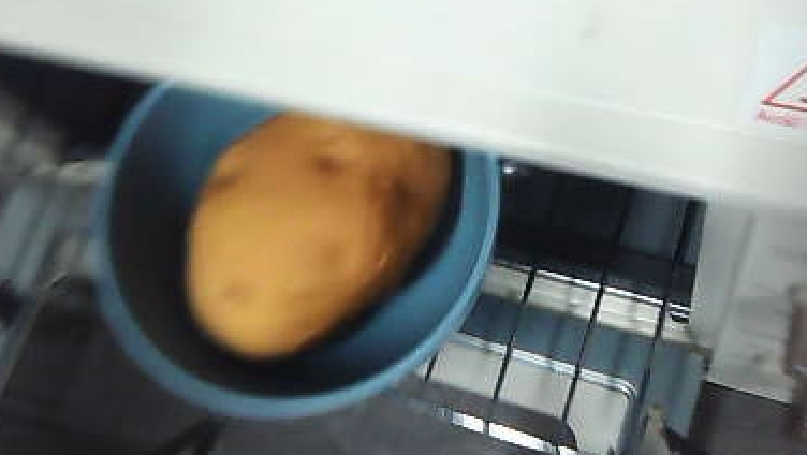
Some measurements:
Is the blue bowl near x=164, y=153 less than 45 centimeters from where the fingers end? -> Yes
Determine how far the end effector tips are from the potato. I need it in cm. -> 12.1 centimeters
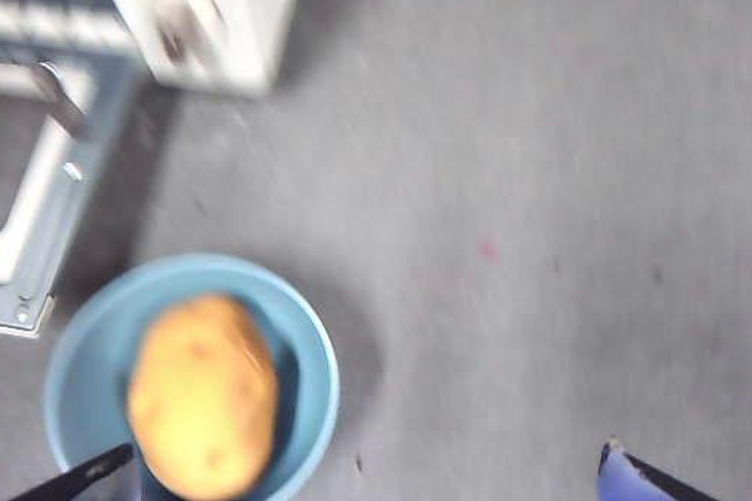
Is the blue bowl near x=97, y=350 less than 40 centimeters from where the fingers end? -> Yes
Determine how far the end effector tips are from the potato. I need it in cm. -> 16.4 centimeters
